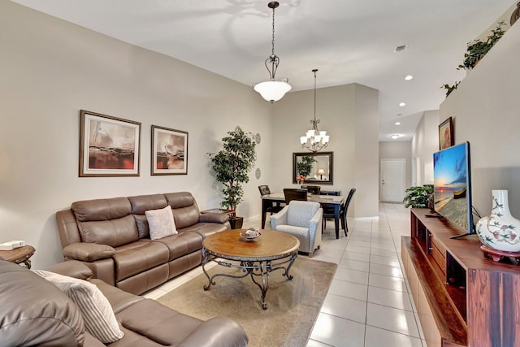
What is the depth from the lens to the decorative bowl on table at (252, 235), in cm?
277.1
